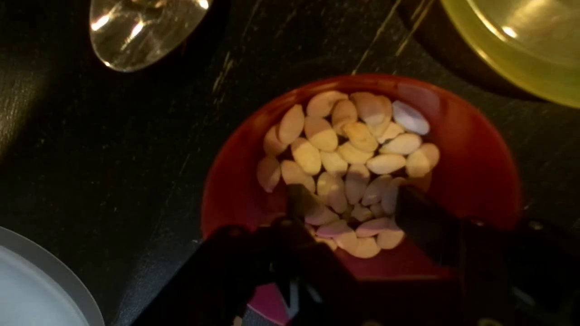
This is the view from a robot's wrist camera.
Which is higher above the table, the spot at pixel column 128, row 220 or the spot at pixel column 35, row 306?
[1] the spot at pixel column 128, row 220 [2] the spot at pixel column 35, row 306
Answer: [2]
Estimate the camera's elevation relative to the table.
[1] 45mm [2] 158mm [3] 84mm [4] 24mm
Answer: [2]
